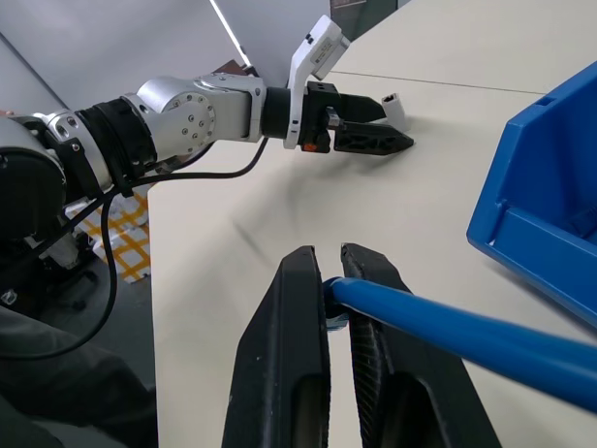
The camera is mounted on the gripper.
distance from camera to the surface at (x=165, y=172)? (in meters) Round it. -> Depth: 0.33 m.
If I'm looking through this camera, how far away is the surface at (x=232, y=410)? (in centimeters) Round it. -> Maybe 6 cm.
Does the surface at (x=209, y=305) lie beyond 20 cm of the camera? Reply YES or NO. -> YES.
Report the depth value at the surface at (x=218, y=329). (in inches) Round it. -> Estimated at 12 in.
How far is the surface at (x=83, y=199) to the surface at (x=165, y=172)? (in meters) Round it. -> Roughly 0.07 m in a straight line.
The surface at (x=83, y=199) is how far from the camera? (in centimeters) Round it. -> 29 cm, roughly.
